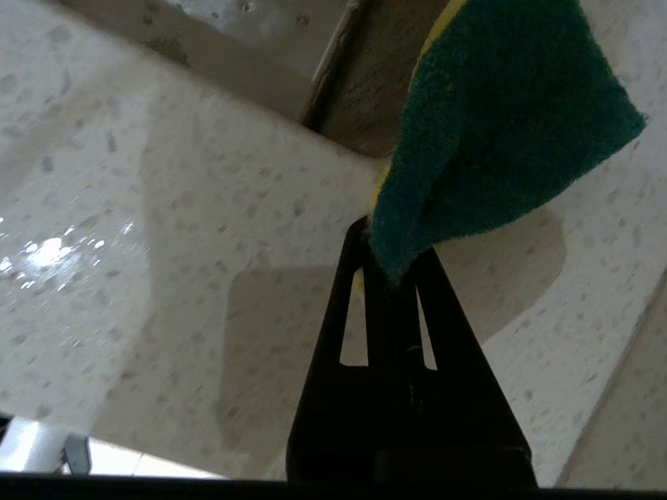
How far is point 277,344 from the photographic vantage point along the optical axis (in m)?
0.123

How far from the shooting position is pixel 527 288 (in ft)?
0.440

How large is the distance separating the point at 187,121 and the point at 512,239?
0.095 metres

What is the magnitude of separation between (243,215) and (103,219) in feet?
0.111

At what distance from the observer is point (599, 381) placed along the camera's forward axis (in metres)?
0.144

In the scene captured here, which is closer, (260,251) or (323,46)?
(260,251)

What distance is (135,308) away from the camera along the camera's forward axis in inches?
4.52

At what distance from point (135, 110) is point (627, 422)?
0.169m

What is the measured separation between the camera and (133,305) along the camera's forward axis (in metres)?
0.115

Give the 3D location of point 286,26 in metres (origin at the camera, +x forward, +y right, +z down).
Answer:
(0.317, -0.033, -0.158)

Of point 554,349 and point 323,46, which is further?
point 323,46

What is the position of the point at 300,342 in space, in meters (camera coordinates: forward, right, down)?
(0.124, -0.009, 0.025)

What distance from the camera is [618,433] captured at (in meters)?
0.140

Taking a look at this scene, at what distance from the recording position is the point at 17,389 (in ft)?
0.372

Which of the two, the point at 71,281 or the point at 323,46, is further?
the point at 323,46

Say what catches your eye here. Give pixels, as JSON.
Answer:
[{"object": "sponge", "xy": [495, 132]}]

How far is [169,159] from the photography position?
11.1 cm

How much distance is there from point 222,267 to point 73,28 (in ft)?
0.213
